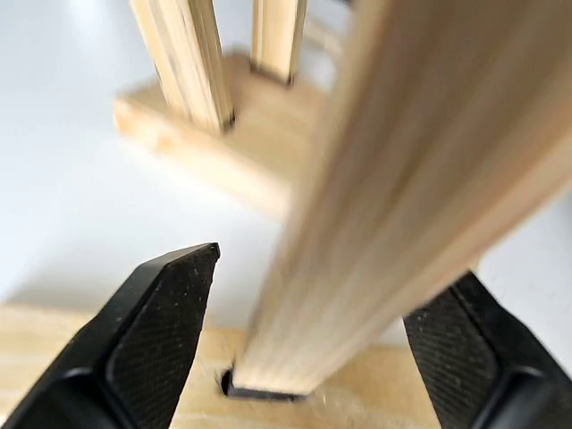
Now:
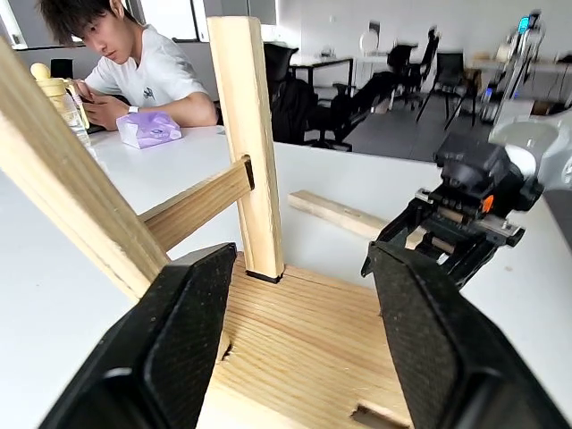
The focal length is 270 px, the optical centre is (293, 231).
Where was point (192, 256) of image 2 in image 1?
on the gripper
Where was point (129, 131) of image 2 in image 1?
out of view
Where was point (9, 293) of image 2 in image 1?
out of view
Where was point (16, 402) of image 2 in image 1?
out of view
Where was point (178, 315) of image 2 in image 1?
on the gripper
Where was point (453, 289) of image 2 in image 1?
on the gripper
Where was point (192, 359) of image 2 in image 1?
on the gripper
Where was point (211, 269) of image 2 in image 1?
on the gripper
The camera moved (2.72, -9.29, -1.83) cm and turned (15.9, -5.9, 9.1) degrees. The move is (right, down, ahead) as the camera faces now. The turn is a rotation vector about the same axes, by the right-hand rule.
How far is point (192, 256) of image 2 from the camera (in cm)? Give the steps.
In image 1: it moves with the camera, so can't triangulate
Estimated depth ≈ 8.3 cm
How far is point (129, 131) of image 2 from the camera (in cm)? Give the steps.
In image 1: out of view, so can't triangulate
Estimated depth ≈ 66.5 cm
